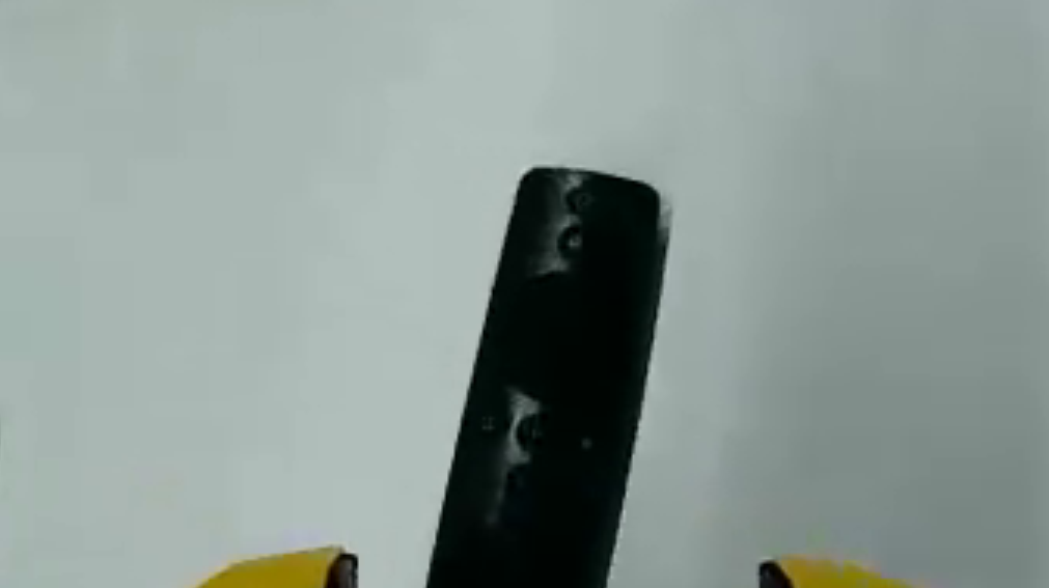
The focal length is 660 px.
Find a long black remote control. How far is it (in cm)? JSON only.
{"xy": [540, 455], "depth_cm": 14.5}
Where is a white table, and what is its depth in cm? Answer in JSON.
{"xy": [907, 57], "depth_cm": 19.3}
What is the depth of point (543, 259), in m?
0.161
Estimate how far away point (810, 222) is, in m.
0.174
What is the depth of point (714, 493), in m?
0.150
